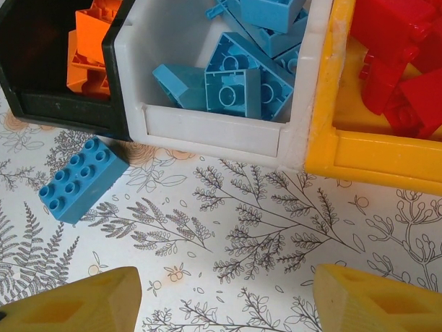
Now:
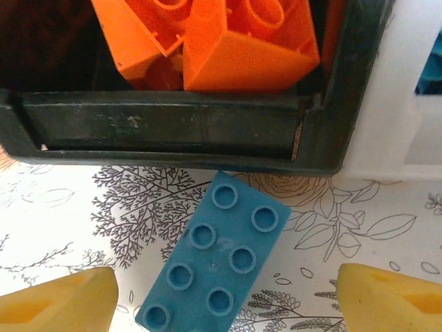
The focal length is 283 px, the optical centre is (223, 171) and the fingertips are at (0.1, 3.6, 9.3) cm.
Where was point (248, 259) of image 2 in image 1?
[87, 172]
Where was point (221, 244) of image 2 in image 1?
[81, 165]
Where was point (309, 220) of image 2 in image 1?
[137, 171]
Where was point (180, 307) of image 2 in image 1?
[54, 188]
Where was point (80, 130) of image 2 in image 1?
[40, 107]
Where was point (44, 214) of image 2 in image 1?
[28, 152]
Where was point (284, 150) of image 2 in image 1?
[108, 124]
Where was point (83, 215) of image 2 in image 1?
[43, 155]
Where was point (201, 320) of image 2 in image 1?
[59, 194]
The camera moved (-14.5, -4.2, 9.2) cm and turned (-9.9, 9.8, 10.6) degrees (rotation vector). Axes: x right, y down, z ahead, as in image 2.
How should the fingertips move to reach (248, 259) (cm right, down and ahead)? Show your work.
Match in image 1: (87, 172)
Lens distortion: small
Without the rotation = (87, 172) rotated by (9.9, -9.8, -10.6) degrees = (18, 153)
Parallax in x = 18 - 248 = -230 px
Pixels from centre = 18 - 223 = -205 px
Depth = (focal length * move right - pixels from centre * move ahead) / parallax = (283 * (-14.5) - (-205) * 9.2) / (-230) = (-4103.5 - (-1886)) / (-230) = -2217.5 / (-230) = 9.6 cm
Right of the camera = (x - centre x) * depth / focal length = (248 - 223) * 9.6 / 283 = 0.8 cm
Down from the camera = (y - centre y) * depth / focal length = (259 - 171) * 9.6 / 283 = 3.0 cm
Offset = (right, down, depth) - fingertips = (0.8, 3.0, 9.6) - (0.1, 3.6, 9.3) = (0.7, -0.6, 0.3) cm
If I closed now, would that point be between the fingertips? yes
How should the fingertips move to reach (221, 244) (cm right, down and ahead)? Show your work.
Match in image 1: (81, 165)
Lens distortion: small
Without the rotation = (81, 165) rotated by (9.9, -9.8, -10.6) degrees = (9, 147)
Parallax in x = 9 - 221 = -212 px
Pixels from centre = 9 - 223 = -214 px
Depth = (focal length * move right - pixels from centre * move ahead) / parallax = (283 * (-14.5) - (-214) * 9.2) / (-212) = (-4103.5 - (-1968.8)) / (-212) = -2134.7 / (-212) = 10.1 cm
Right of the camera = (x - centre x) * depth / focal length = (221 - 223) * 10.1 / 283 = -0.1 cm
Down from the camera = (y - centre y) * depth / focal length = (244 - 171) * 10.1 / 283 = 2.6 cm
Offset = (right, down, depth) - fingertips = (-0.1, 2.6, 10.1) - (0.1, 3.6, 9.3) = (-0.2, -1.0, 0.8) cm
If I closed now, would that point be between the fingertips? maybe
